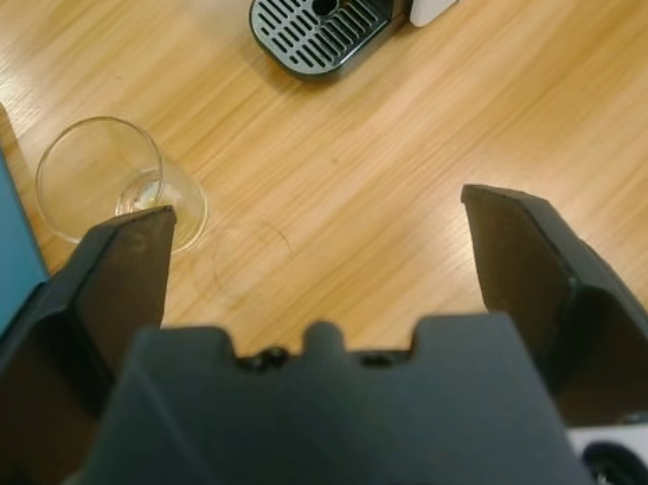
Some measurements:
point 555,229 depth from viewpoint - 8.7 cm
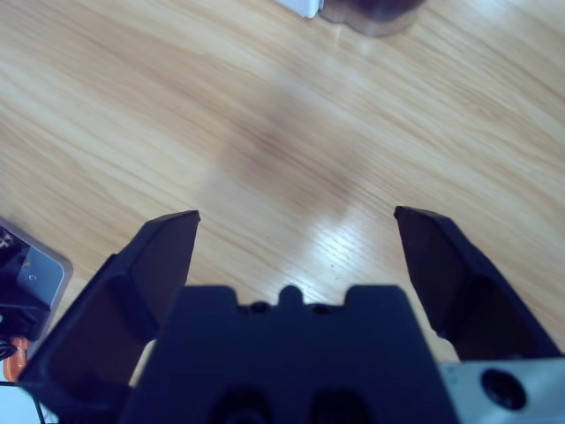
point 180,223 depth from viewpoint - 10.1 cm
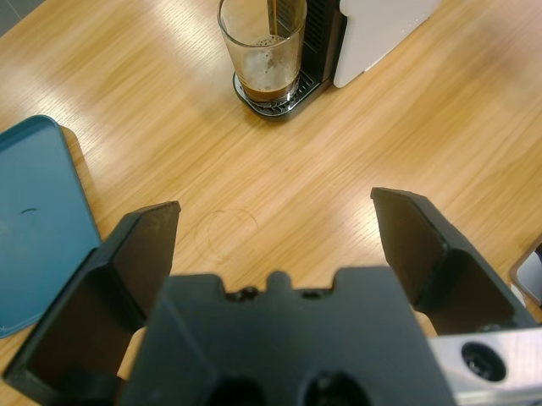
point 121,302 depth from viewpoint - 7.9 cm
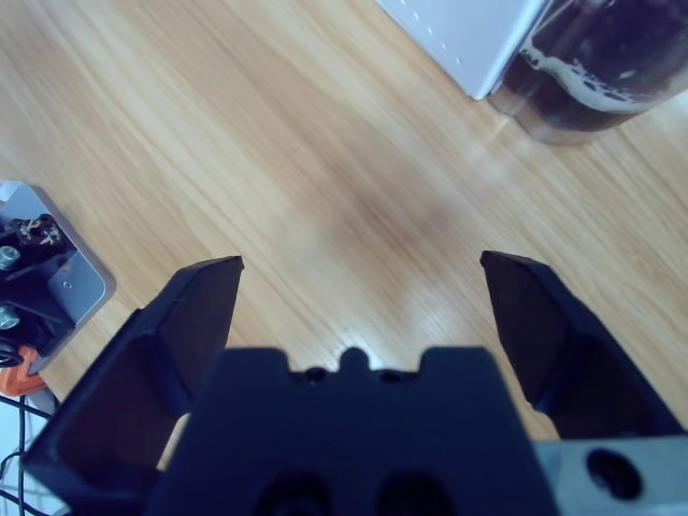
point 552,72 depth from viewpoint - 14.7 cm
